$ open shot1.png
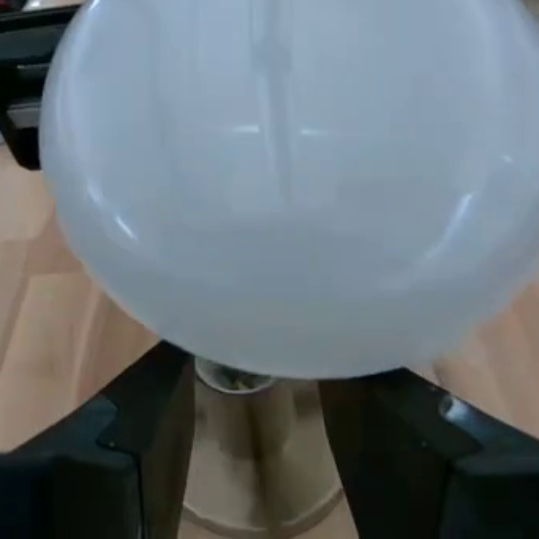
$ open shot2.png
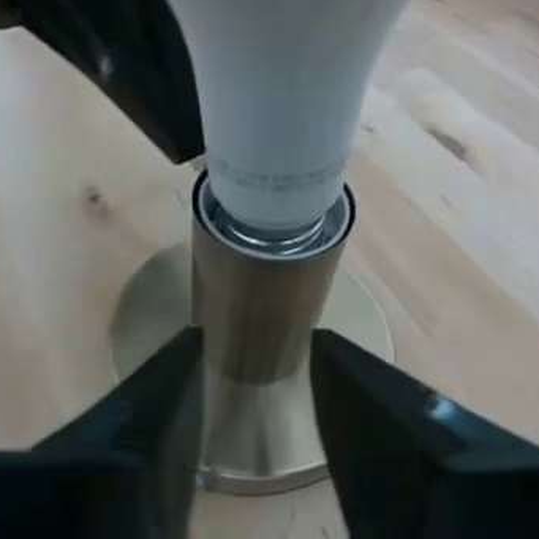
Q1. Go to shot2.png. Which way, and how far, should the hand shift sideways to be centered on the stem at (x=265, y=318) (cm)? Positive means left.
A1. -0.4

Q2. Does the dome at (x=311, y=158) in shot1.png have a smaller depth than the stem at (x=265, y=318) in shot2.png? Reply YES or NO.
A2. YES

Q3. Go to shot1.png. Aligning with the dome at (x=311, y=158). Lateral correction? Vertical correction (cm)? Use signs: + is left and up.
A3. [-0.4, 4.4]

